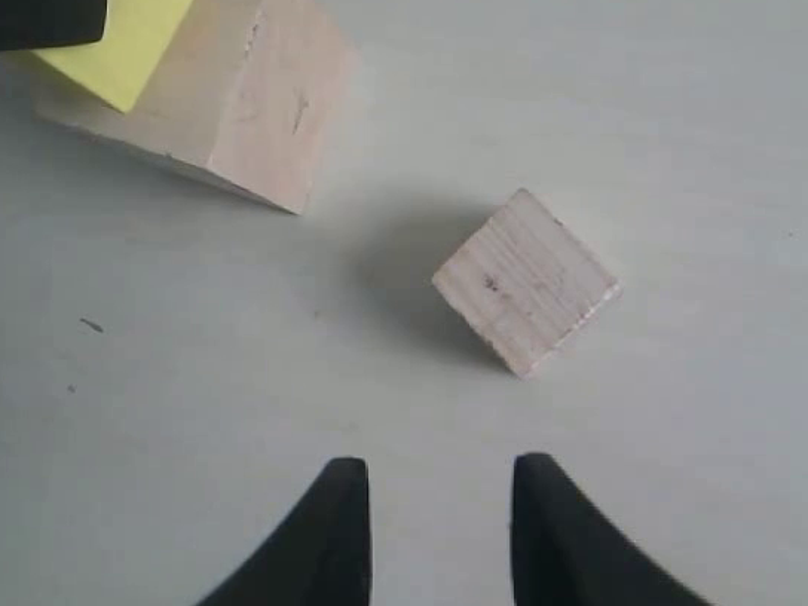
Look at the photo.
Q1. is the small wood cube located at x=525, y=282 thinner than 21 mm across
[A] Yes
[B] No
A1. B

Q2. Compute the depth of the yellow cube located at x=147, y=9 in camera coordinates.
[A] 149 mm
[B] 247 mm
[C] 411 mm
[D] 682 mm
A2. B

